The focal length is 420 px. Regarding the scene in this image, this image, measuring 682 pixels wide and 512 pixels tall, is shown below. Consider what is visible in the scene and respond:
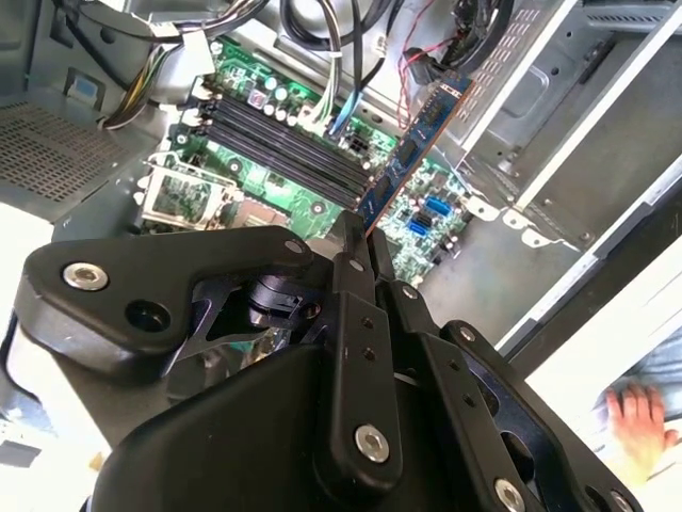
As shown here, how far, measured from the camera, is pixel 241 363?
14.29 inches

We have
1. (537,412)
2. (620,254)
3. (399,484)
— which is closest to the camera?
(399,484)

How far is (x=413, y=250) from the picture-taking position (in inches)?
14.83

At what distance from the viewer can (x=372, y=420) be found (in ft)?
0.221

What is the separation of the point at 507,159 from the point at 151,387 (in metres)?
0.345

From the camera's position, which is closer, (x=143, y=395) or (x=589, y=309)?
(x=143, y=395)

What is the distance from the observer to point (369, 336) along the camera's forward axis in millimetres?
88

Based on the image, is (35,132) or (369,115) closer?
(35,132)

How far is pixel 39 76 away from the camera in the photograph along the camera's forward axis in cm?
30.7

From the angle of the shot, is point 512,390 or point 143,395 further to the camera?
point 512,390

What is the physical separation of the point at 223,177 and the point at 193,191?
3.2cm

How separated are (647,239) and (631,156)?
0.066 meters

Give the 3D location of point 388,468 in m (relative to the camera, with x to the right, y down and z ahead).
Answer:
(0.007, 0.031, 0.061)

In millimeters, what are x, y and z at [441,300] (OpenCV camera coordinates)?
(86, 38, 358)

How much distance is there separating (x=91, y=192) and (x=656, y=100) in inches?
12.88

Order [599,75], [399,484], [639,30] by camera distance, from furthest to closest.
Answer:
[599,75]
[639,30]
[399,484]

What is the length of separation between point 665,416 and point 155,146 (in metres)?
0.967

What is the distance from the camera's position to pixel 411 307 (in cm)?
11.8

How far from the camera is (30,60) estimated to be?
0.983 ft

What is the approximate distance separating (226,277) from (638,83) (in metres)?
0.286

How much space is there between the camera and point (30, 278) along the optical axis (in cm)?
6.4

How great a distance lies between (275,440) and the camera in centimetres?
6.4

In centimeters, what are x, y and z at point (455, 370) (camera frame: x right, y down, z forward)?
(2.5, 2.5, 9.0)
